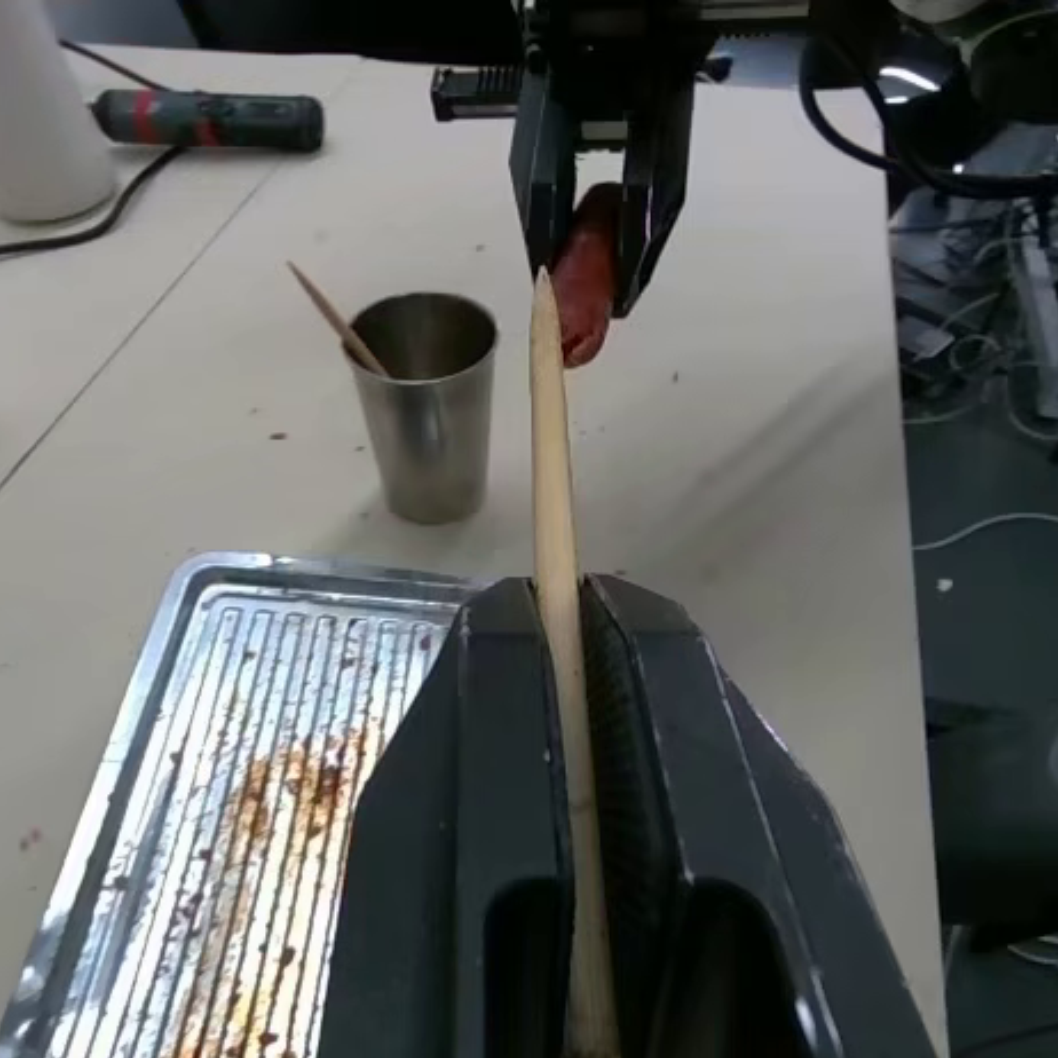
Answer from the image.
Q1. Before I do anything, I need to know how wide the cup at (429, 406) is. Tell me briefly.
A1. Maybe 49 mm.

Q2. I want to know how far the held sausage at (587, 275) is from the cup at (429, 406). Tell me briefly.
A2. Somewhere around 132 mm.

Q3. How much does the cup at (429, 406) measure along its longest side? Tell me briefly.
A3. 93 mm or so.

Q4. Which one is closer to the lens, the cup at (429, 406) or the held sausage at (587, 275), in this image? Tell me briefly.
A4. The held sausage, it seems.

